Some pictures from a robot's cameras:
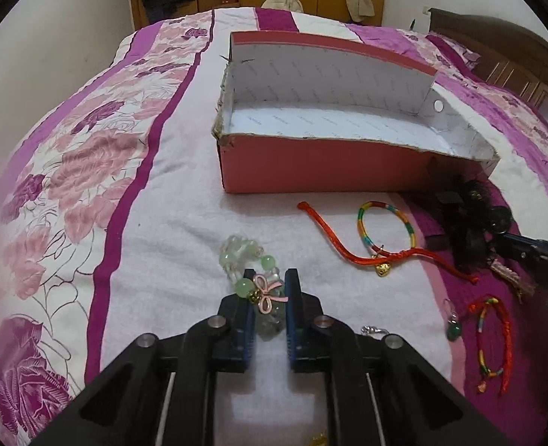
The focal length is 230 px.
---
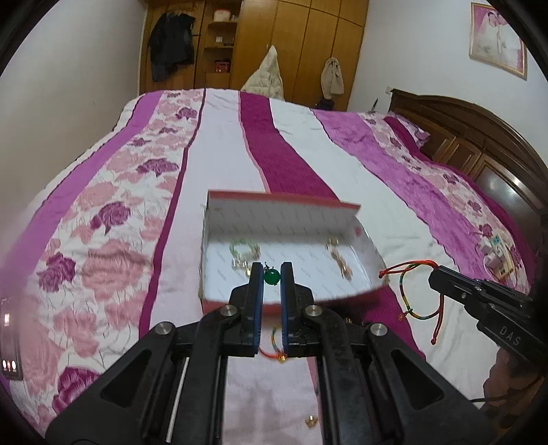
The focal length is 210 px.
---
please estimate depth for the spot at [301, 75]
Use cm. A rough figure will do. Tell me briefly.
212 cm, roughly.

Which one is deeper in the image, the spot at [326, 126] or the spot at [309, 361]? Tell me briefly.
The spot at [326, 126] is the more distant one.

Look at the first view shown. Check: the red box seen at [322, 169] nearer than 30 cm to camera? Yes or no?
Yes

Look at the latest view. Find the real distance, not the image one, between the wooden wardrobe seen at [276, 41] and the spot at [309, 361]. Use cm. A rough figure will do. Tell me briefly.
That's roughly 271 cm.

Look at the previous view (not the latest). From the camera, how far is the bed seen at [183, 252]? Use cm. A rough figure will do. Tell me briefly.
Estimated at 12 cm.

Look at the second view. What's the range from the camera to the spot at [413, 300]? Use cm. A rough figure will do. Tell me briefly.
The camera is 29 cm from the spot at [413, 300].

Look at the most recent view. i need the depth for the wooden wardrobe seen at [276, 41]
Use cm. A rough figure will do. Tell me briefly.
About 179 cm.

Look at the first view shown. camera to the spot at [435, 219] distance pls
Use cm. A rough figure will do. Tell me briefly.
That's 14 cm.

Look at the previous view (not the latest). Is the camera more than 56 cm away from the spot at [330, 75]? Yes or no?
No

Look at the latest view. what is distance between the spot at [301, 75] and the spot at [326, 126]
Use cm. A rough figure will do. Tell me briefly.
It comes to 161 cm.

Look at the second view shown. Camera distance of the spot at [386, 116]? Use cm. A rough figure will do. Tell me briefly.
Roughly 141 cm from the viewpoint.

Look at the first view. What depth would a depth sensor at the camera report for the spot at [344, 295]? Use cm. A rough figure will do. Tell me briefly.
The depth is 11 cm.

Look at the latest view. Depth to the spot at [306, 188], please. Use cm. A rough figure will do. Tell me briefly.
53 cm from the camera.

